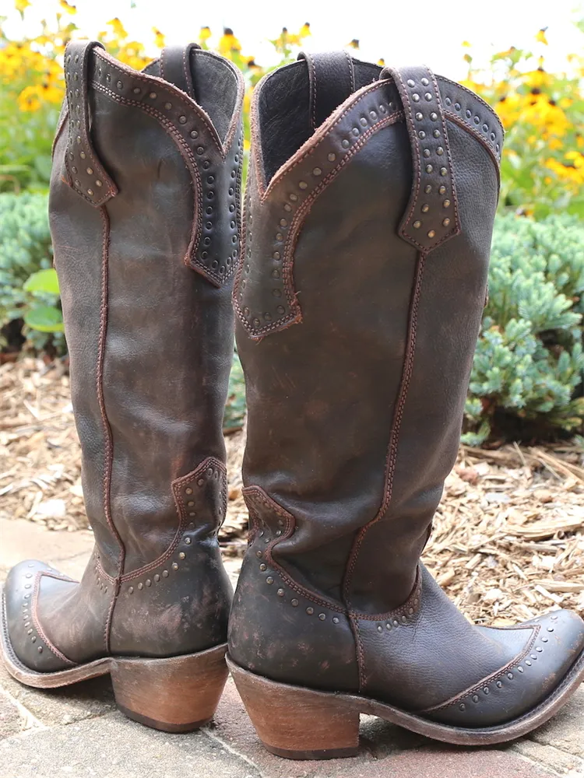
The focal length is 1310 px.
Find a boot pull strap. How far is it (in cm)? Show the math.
Location: (426, 160)
Opposite edges: (416, 67), (435, 247)
Size in the image = sqrt((435 - 416)^2 + (247 - 67)^2) = 181 px
Physical size ≈ 10.5 cm
Depth = focal length * physical size / size in the image = 1310 * 10.5 / 181 = 76.0 cm
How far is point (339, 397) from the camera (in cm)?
80.4
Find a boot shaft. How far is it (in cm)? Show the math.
Location: (356, 338)
Opposite edges: (328, 683), (388, 71)
Size in the image = sqrt((388 - 328)^2 + (683 - 71)^2) = 615 px
Physical size ≈ 37.6 cm
Depth = focal length * physical size / size in the image = 1310 * 37.6 / 615 = 80.1 cm
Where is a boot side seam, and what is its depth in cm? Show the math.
Location: (392, 445)
Opposite edges: (361, 685), (423, 255)
Size in the image = sqrt((423 - 361)^2 + (685 - 255)^2) = 434 px
Physical size ≈ 27.0 cm
Depth = focal length * physical size / size in the image = 1310 * 27.0 / 434 = 81.5 cm
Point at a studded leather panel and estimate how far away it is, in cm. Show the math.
Location: (327, 162)
Opposite edges: (233, 292), (474, 94)
Size in the image = sqrt((474 - 233)^2 + (292 - 94)^2) = 312 px
Physical size ≈ 18.2 cm
Depth = focal length * physical size / size in the image = 1310 * 18.2 / 312 = 76.4 cm
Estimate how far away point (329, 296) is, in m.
0.78
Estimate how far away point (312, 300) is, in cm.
78.1
